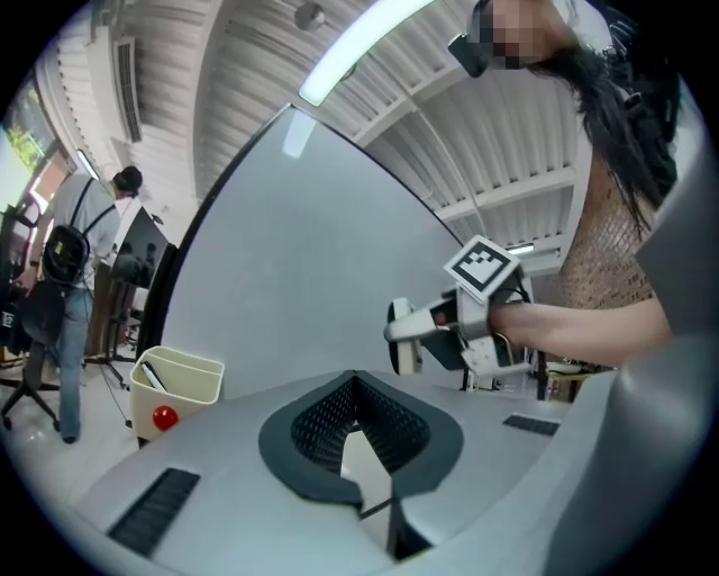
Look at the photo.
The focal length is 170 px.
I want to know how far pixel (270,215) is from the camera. ~31.2 cm
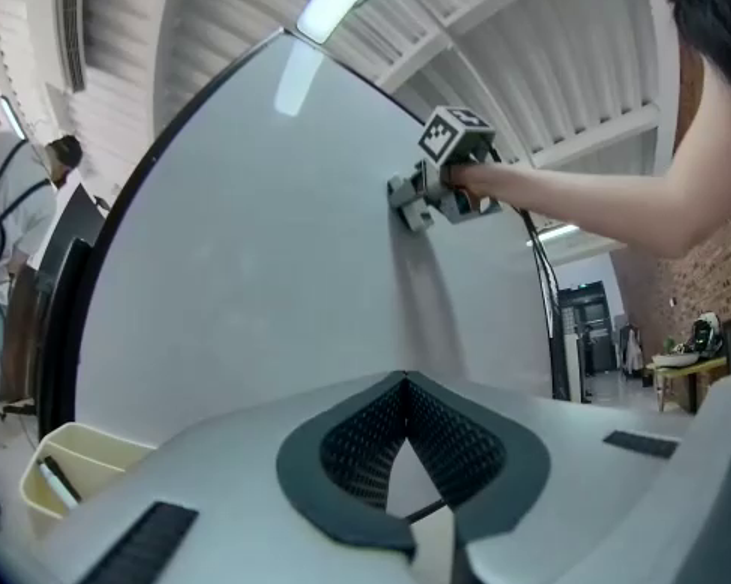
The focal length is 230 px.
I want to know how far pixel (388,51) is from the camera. ~106.0 cm
